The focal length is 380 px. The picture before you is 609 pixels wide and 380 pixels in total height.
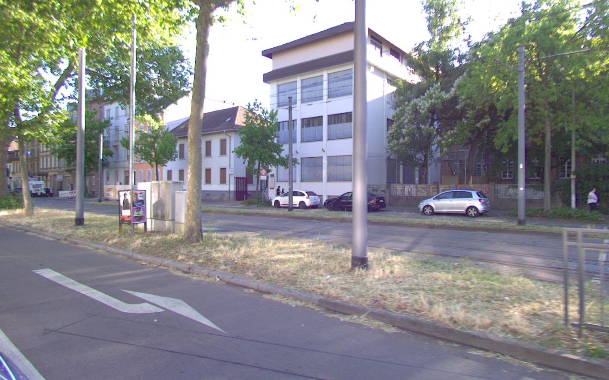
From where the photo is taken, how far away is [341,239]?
38.9 ft

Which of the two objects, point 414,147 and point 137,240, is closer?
point 137,240

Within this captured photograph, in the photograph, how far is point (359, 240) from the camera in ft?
37.7

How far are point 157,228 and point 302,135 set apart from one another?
26.6m

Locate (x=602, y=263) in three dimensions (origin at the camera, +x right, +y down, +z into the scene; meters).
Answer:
(6.22, 1.49, 7.89)

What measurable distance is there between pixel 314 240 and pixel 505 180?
125ft

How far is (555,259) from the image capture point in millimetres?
8314

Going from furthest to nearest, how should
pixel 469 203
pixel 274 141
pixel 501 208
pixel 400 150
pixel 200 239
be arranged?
pixel 274 141 → pixel 400 150 → pixel 501 208 → pixel 469 203 → pixel 200 239

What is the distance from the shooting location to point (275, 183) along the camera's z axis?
127 ft

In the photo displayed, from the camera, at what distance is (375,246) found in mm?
10533

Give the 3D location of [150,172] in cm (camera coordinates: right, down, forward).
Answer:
(-2170, -238, 5406)

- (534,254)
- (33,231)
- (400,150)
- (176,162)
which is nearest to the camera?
(534,254)

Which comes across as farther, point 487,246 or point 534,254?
point 487,246

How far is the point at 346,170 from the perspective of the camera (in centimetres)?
3343

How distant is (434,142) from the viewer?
26091mm

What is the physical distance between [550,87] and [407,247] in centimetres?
1404

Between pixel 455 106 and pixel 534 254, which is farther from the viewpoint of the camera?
pixel 455 106

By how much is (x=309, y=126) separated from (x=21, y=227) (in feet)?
89.5

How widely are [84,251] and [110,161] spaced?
59.6 metres

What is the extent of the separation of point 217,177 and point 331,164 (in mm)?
16148

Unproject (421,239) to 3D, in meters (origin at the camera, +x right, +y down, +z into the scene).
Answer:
(3.62, 1.48, 11.75)

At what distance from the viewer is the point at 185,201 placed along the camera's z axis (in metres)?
10.4

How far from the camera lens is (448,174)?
46.3 metres
